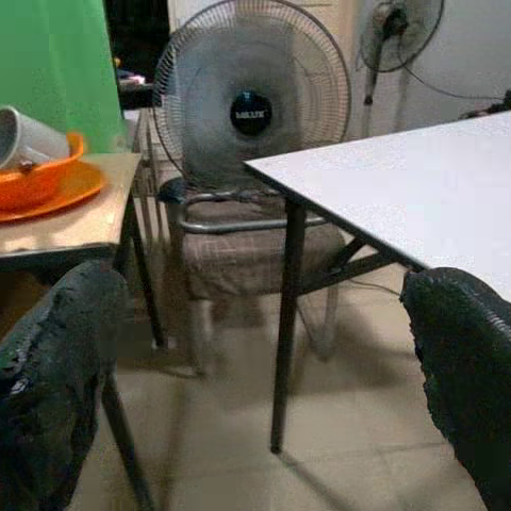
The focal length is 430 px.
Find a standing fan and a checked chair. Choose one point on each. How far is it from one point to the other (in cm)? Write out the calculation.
Standing fan: at (252, 101), depth ~ 91.2 cm
Checked chair: at (258, 250), depth ~ 92.5 cm
Gap in the image plane ~ 31.6 cm
Depth gap = 92.5 - 91.2 = 1.3 cm
Total distance = sqrt(gap in the image plane**2 + depth gap**2) = sqrt(31.6**2 + 1.3**2) = 31.6 cm
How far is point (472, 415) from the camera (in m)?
0.075
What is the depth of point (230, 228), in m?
0.982
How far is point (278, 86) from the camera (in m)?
0.910
